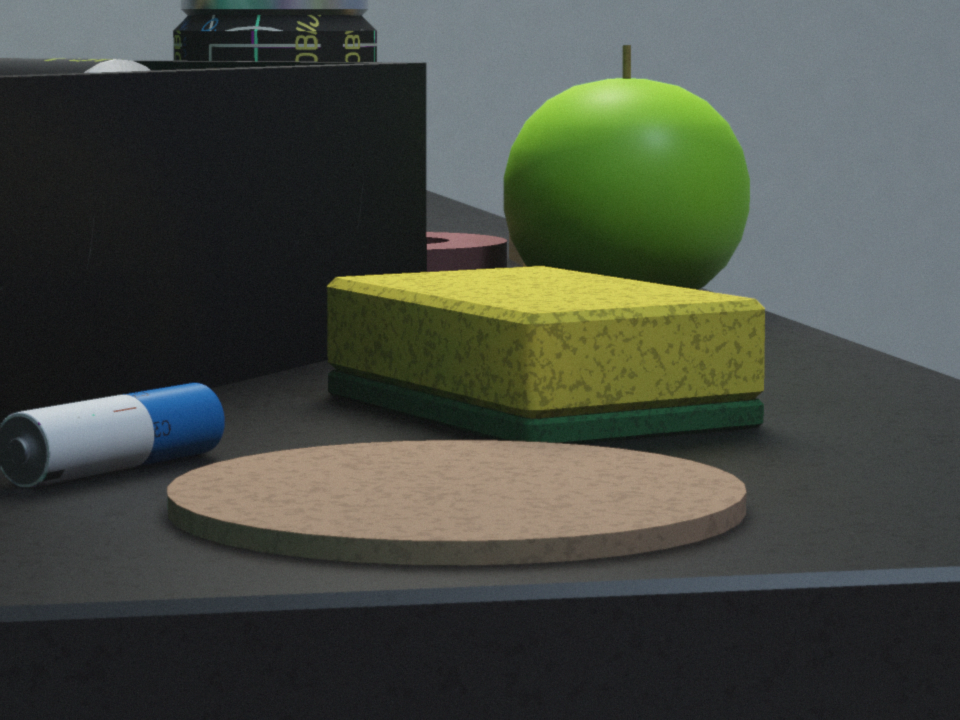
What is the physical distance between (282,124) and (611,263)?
0.152 m

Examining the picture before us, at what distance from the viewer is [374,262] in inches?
28.03

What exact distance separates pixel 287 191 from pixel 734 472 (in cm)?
18.7

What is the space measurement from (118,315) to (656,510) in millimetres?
183

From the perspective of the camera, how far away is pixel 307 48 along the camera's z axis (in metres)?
0.863

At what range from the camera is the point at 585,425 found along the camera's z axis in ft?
1.815

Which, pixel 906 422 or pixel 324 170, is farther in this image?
pixel 324 170

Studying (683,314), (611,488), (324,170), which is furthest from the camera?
(324,170)

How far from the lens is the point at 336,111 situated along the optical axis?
0.688m

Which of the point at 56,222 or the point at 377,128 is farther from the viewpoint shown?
the point at 377,128

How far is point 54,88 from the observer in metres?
0.572

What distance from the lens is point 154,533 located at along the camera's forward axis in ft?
1.505

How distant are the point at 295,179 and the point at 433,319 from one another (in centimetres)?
10.5

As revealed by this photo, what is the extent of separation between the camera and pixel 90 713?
405mm

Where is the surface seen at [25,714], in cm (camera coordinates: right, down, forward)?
(-6.8, 5.3, 40.3)

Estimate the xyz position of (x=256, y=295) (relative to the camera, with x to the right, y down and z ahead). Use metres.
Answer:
(-0.054, -0.016, 0.655)

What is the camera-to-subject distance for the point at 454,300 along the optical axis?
1.881 ft
